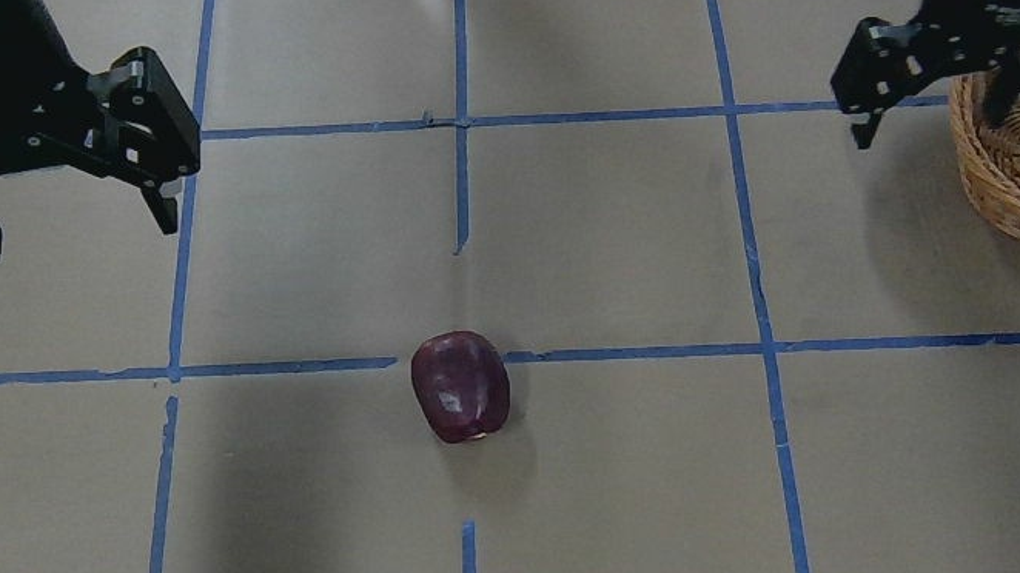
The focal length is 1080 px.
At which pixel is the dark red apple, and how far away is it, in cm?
(459, 379), 80.2 cm
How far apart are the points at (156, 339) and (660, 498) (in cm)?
43.5
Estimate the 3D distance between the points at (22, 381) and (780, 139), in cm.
68.6
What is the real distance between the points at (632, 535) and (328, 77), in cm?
51.0
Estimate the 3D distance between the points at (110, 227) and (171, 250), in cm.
6.3
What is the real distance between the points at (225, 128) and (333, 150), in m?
0.10
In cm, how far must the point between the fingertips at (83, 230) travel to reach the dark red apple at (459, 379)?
32.7
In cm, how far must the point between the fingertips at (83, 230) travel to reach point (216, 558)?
34.9
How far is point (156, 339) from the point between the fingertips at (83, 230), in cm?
36.3
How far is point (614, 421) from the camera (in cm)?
85.7
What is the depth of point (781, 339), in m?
0.88
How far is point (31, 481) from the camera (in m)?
0.86
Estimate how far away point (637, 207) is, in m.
0.94
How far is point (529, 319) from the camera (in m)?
0.90
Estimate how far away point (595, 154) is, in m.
0.95
